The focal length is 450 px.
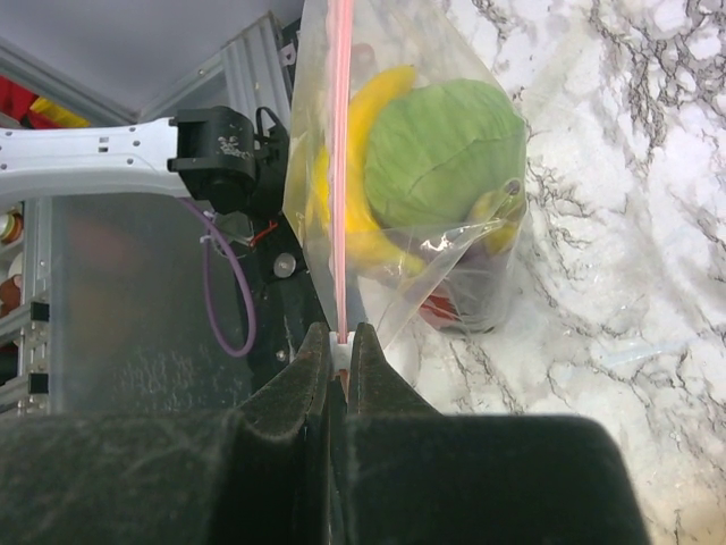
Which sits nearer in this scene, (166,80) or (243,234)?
(243,234)

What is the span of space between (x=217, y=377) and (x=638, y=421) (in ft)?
1.391

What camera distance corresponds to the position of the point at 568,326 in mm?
367

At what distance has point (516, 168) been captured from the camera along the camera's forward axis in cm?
24.6

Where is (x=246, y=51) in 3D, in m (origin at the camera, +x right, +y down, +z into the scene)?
(-0.171, -0.319, 0.632)

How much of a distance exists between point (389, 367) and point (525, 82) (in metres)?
0.417

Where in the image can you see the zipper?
(339, 170)

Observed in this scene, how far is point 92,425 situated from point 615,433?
38.4 cm

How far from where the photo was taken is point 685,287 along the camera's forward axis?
1.103ft

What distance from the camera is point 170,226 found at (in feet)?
2.031

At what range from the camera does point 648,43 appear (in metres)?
0.387

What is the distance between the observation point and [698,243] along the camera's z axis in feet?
1.110

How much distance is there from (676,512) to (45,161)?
1.909 ft

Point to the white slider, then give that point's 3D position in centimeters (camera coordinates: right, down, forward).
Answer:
(342, 354), at (-0.6, 2.1, 11.5)

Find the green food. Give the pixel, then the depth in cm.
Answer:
(442, 147), 23.4 cm

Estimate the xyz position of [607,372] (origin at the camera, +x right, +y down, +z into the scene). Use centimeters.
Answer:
(19.0, 7.7, 34.7)

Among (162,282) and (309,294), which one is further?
(162,282)

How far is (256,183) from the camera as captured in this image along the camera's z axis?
1.497ft

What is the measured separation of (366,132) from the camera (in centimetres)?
25.4

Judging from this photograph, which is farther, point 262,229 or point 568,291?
point 262,229
